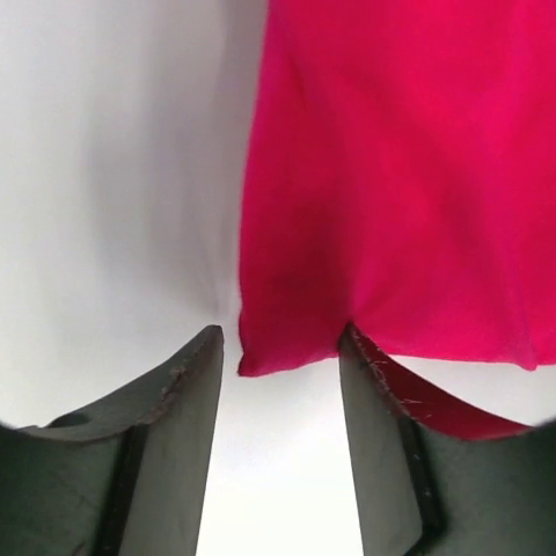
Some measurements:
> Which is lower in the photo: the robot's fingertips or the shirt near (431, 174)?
The robot's fingertips
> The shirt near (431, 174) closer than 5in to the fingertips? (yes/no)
Yes
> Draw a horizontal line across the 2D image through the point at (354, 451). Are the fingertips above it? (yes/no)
Yes
